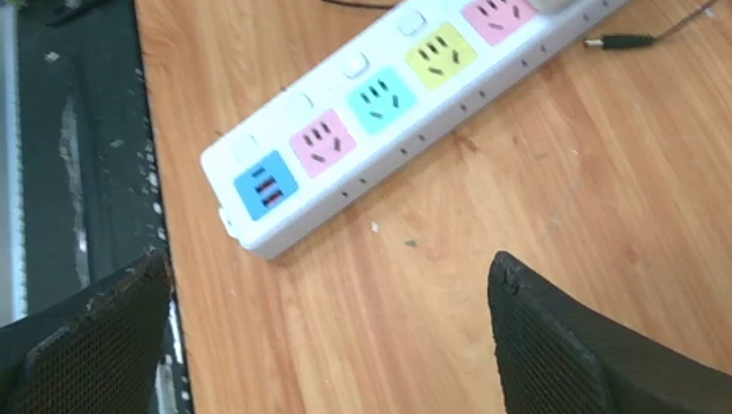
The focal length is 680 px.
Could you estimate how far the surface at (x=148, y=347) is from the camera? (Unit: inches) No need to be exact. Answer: around 5 inches
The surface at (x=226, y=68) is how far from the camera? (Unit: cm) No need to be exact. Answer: around 48 centimeters
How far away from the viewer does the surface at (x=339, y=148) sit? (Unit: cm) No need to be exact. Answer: around 39 centimeters
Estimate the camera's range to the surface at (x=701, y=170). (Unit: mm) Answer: around 342 millimeters
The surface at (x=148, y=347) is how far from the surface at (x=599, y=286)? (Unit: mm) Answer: around 263 millimeters
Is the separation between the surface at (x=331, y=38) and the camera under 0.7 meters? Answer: yes
